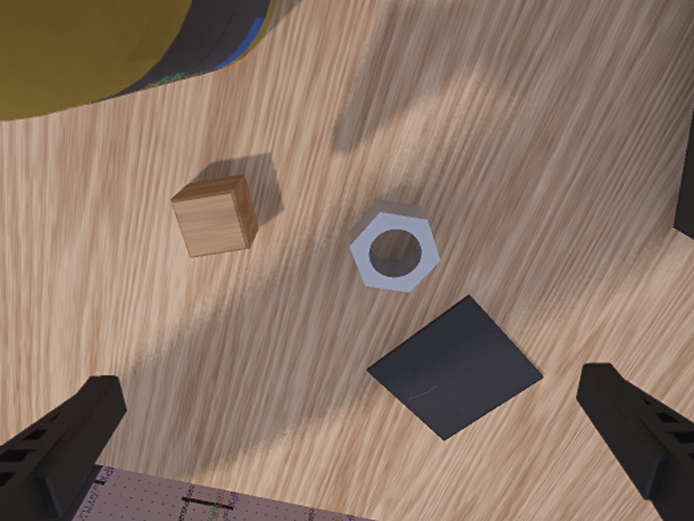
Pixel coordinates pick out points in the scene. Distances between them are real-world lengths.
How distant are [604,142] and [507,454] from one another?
16.7cm

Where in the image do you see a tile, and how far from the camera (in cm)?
(456,369), 23.3 cm

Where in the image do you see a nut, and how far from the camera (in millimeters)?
(399, 268), 203 millimeters

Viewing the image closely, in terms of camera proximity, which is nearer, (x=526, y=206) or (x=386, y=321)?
(x=526, y=206)

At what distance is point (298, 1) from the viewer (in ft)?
0.56

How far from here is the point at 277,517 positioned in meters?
0.64

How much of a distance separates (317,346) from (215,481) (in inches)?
4.25

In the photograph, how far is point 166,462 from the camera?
0.26m

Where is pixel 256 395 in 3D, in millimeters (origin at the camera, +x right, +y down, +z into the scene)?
(-46, 68, 243)

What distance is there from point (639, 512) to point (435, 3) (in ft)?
0.97

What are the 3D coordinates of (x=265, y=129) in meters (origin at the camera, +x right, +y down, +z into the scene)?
(-0.031, -0.051, 0.189)

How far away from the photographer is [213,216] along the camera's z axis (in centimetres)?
17.9

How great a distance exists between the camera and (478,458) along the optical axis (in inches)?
10.28

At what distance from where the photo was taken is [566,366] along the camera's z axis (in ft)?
0.77

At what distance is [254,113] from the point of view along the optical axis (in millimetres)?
186

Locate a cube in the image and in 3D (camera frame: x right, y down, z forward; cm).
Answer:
(216,216), at (-4.8, -1.6, 17.9)

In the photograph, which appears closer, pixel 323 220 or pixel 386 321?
pixel 323 220

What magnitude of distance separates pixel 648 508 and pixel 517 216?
0.21 metres

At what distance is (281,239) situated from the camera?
0.21 metres
